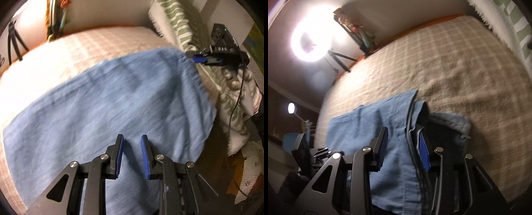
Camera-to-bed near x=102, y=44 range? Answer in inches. Its depth is about 10 in.
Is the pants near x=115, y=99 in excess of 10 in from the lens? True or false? false
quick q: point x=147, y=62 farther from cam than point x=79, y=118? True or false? true
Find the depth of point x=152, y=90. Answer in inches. Somewhere near 6 in.
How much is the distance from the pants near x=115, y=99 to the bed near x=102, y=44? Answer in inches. Estimated: 9 in.
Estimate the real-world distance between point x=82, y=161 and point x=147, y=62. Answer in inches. approx 8 in
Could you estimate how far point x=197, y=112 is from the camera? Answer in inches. It's 7 in away.
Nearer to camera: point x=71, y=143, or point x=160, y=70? It's point x=71, y=143.
